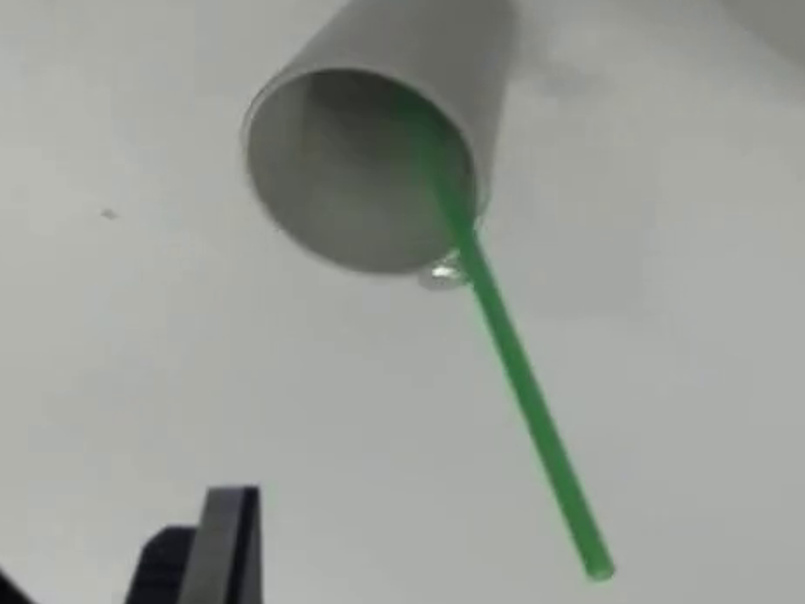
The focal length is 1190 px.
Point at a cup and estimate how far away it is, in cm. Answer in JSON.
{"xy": [398, 72], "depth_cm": 37.2}
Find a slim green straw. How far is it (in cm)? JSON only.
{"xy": [436, 162], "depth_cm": 42.7}
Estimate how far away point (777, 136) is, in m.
0.466
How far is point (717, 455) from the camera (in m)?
0.597
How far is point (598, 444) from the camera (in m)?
0.619
